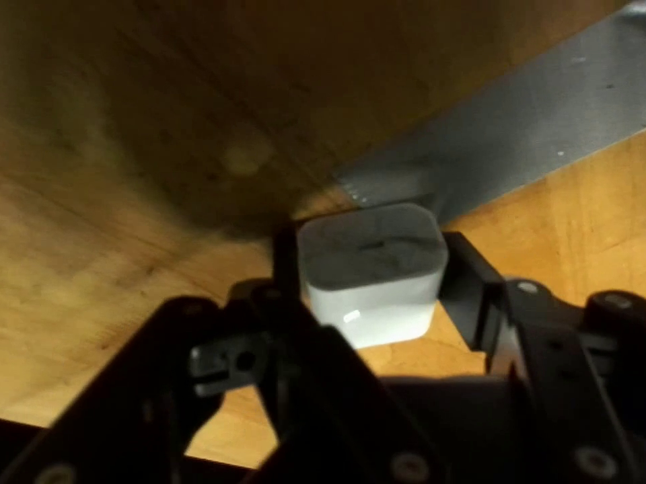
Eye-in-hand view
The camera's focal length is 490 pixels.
From where this photo was taken, how far away is the adapter at (x=375, y=278)?
[A] 2.4 cm
[B] 4.4 cm
[C] 13.9 cm
[D] 7.8 cm
[C] 13.9 cm
Is point (x=555, y=261) farther from the camera than point (x=610, y=429), or is it the other way around?
[A] point (x=610, y=429)
[B] point (x=555, y=261)
[B] point (x=555, y=261)
How far from the camera would you say point (x=56, y=45) is?
[A] 9.5 cm
[B] 20.4 cm
[A] 9.5 cm
Quick one: point (x=122, y=299) nearer the lens than point (x=492, y=422)?
[A] No
[B] Yes
[A] No
